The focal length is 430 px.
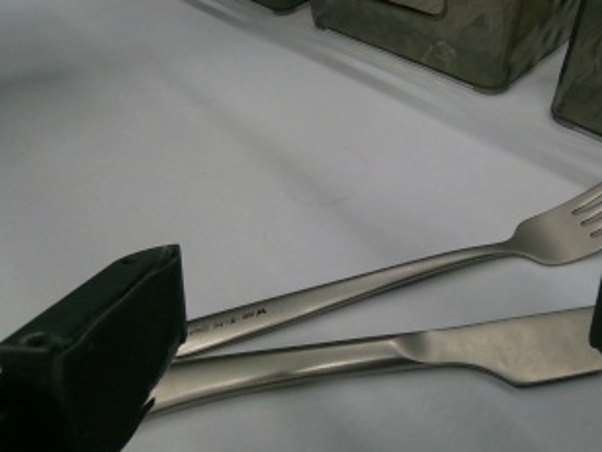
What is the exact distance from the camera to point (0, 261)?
203 millimetres

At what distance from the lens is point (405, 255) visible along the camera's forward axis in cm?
15.8

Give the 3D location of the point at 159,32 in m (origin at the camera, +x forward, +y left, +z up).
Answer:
(0.332, 0.106, 0.146)

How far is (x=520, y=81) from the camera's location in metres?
0.211

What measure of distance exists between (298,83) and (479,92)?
102 mm

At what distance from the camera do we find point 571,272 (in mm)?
139

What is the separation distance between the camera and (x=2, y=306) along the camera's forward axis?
185 millimetres

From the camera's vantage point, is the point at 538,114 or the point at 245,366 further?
the point at 538,114

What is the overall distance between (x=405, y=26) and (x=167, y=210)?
0.520ft

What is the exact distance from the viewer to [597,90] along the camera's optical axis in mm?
167

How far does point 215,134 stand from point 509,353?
17.7 centimetres

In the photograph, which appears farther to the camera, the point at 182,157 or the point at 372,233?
the point at 182,157

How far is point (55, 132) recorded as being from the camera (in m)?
0.265

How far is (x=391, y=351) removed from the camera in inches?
5.19

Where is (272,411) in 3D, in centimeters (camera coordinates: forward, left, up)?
(13.3, 0.8, -5.7)

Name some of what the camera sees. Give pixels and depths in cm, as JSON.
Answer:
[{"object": "knife", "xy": [438, 353], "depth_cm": 12.9}, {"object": "fork", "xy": [438, 261], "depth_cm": 15.1}]

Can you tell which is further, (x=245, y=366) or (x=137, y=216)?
(x=137, y=216)

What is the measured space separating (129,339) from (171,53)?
0.909ft
